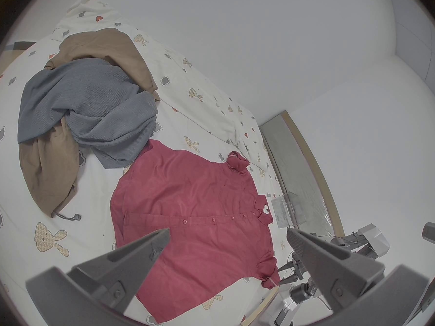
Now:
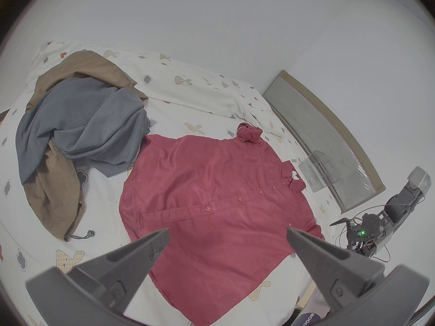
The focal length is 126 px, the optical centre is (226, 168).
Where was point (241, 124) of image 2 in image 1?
[232, 152]
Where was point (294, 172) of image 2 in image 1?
[266, 206]
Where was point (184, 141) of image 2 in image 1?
[180, 155]
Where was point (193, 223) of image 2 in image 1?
[171, 231]
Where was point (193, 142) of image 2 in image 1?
[188, 158]
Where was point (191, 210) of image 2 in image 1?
[171, 220]
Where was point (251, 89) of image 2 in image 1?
[251, 119]
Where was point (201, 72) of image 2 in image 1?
[214, 90]
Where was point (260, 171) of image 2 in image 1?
[236, 199]
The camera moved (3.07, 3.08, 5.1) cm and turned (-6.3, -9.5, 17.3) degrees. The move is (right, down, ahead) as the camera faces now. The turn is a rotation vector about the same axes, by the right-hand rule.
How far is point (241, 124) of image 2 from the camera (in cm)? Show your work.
Match in image 1: (232, 152)
Lens distortion: small
Without the rotation = (232, 152) rotated by (6.3, 9.5, -17.3) degrees = (246, 133)
Parallax in y = 133 − 124 = 9 px, too small to triangulate
Depth by eye ≈ 57.1 cm
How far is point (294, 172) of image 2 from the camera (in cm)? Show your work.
Match in image 1: (266, 206)
Lens distortion: too large to triangulate
Depth by eye ≈ 60.9 cm
